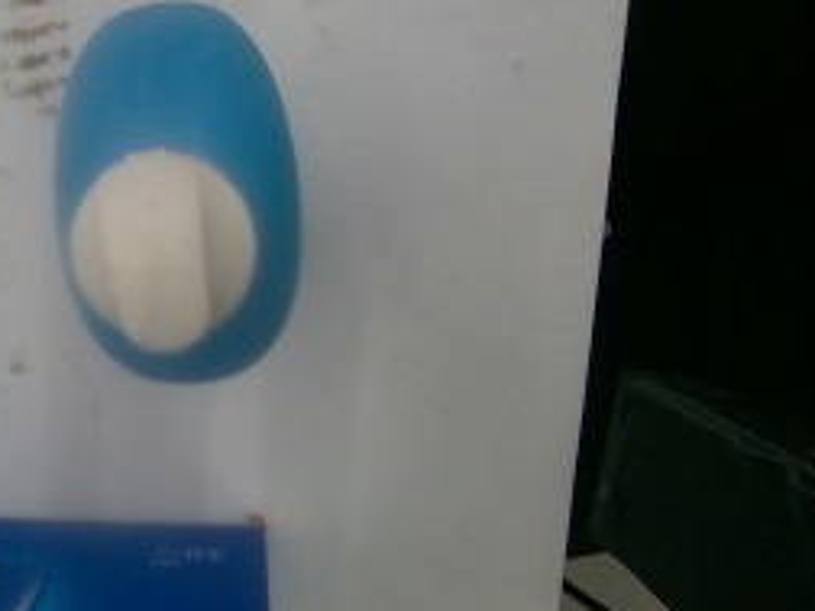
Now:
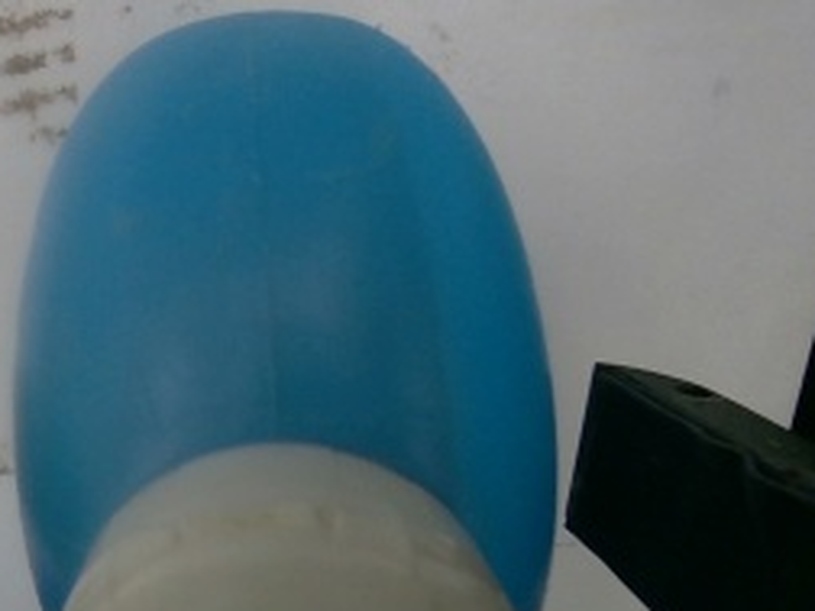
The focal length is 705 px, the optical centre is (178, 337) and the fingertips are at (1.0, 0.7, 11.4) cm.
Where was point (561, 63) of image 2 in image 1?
[408, 51]
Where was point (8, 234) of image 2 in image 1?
[23, 185]
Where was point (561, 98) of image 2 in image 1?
[409, 76]
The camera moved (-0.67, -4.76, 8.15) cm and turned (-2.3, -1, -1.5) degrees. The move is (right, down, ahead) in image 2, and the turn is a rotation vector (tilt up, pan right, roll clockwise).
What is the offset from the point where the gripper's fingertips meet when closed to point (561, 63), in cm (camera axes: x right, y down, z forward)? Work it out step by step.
In image 1: (408, 51)
Lens distortion: small
With the camera's turn undone = (408, 51) rotated by (2.3, 1, 1.5) degrees = (434, 22)
Disparity in x = 434 - 561 = -127 px
Pixels from centre = 434 - 178 = 256 px
Depth = (focal length * move right - pixels from centre * move ahead) / disparity = (705 * (-0.67) - 256 * 8.15) / (-127) = (-472.35 - 2086.4) / (-127) = -2558.75 / (-127) = 20.1 cm
Right of the camera = (x - centre x) * depth / focal length = (561 - 178) * 20.1 / 705 = 10.9 cm
Down from the camera = (y - centre y) * depth / focal length = (63 - 337) * 20.1 / 705 = -7.8 cm
Offset = (right, down, depth) - fingertips = (10.9, -7.8, 20.1) - (1.0, 0.7, 11.4) = (9.9, -8.5, 8.7) cm
Would the fingertips close on that exact spot? no
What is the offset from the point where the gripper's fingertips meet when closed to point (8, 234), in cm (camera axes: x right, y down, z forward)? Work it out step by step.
In image 1: (23, 185)
Lens distortion: small
With the camera's turn undone = (23, 185) rotated by (2.3, 1, 1.5) degrees = (39, 152)
Disparity in y = 152 - 234 = -82 px
Pixels from centre = 152 - 337 = -185 px
Depth = (focal length * move down - pixels from centre * move ahead) / disparity = (705 * (-4.76) - (-185) * 8.15) / (-82) = (-3355.8 - (-1507.75)) / (-82) = -1848.05 / (-82) = 22.5 cm
Right of the camera = (x - centre x) * depth / focal length = (8 - 178) * 22.5 / 705 = -5.4 cm
Down from the camera = (y - centre y) * depth / focal length = (234 - 337) * 22.5 / 705 = -3.3 cm
Offset = (right, down, depth) - fingertips = (-5.4, -3.3, 22.5) - (1.0, 0.7, 11.4) = (-6.4, -4.0, 11.1) cm
Would the fingertips close on that exact spot? no
